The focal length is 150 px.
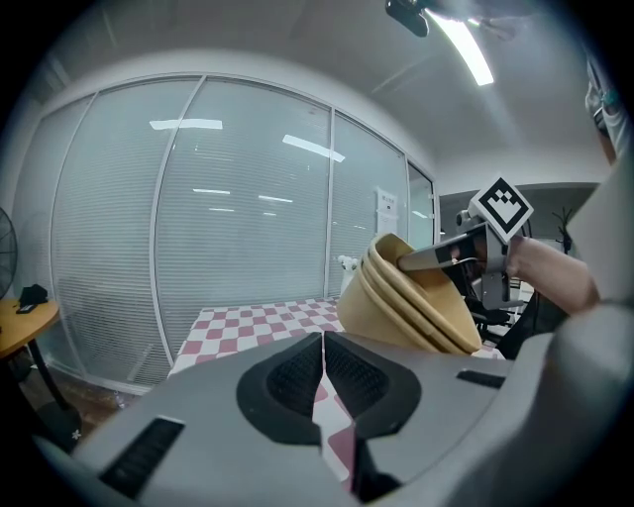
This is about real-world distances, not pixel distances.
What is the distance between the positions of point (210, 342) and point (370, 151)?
5.964 feet

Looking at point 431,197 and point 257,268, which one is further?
point 431,197

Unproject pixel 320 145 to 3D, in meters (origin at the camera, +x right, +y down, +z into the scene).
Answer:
(0.014, -0.847, 1.005)

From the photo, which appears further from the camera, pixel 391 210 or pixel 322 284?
pixel 391 210

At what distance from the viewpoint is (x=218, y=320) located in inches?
23.63

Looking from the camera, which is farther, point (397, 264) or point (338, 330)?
point (338, 330)

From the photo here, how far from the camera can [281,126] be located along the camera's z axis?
85.7 centimetres

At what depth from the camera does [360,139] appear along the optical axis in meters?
1.183

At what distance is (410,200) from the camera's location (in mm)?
1568

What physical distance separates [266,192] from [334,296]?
0.859 metres

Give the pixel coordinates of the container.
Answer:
(417, 296)

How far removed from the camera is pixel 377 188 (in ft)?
4.274

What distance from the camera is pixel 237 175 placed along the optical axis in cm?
76.8

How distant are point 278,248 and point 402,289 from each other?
881mm

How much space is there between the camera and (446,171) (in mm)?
1888

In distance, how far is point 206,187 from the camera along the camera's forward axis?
2.272ft

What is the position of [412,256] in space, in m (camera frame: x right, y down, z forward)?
(0.132, 0.004, 0.189)

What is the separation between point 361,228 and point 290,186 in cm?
65.8
